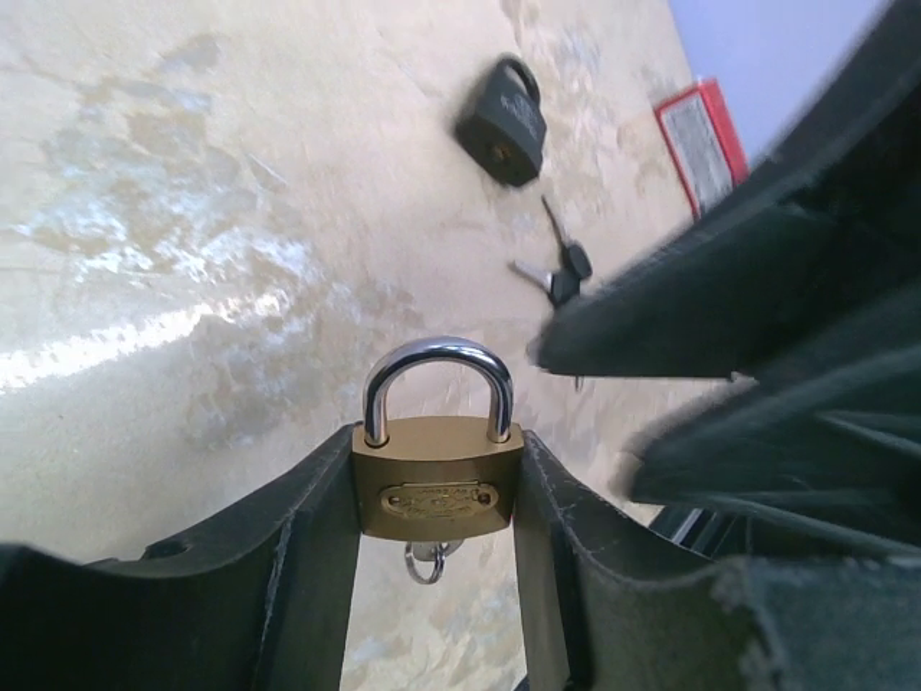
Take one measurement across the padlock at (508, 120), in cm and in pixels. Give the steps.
Physical span ≈ 5.1 cm
Edges: (473, 93), (542, 146)
Span in pixels = √((542 − 473)² + (146 − 93)²) = 87 px
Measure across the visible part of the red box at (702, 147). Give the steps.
Physical span ≈ 5.7 cm
Edges: (674, 159), (735, 134)
Span in pixels = √((735 − 674)² + (159 − 134)²) = 66 px
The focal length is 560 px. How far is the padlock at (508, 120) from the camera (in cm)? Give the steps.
Distance from the camera = focal length × physical span / span in pixels = 560 × 5.1 / 87 = 32.8 cm
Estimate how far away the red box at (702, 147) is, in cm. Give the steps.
Distance from the camera = focal length × physical span / span in pixels = 560 × 5.7 / 66 = 48.4 cm
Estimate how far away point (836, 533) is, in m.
0.111
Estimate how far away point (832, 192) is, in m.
0.125
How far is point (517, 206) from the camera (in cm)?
35.6
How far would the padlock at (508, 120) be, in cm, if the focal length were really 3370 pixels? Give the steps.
Distance from the camera = focal length × physical span / span in pixels = 3370 × 5.1 / 87 = 197.6 cm
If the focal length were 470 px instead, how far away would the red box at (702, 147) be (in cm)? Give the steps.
Distance from the camera = focal length × physical span / span in pixels = 470 × 5.7 / 66 = 40.6 cm
